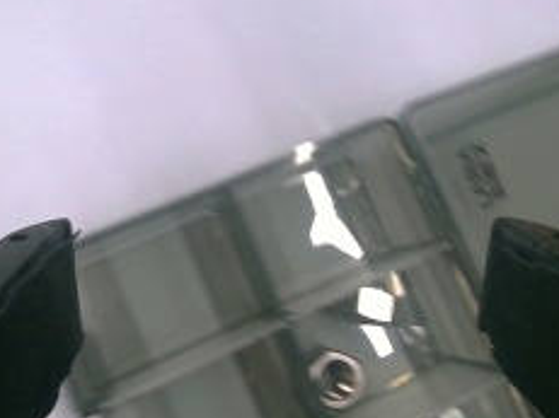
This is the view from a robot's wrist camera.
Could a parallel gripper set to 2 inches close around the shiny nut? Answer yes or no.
Yes.
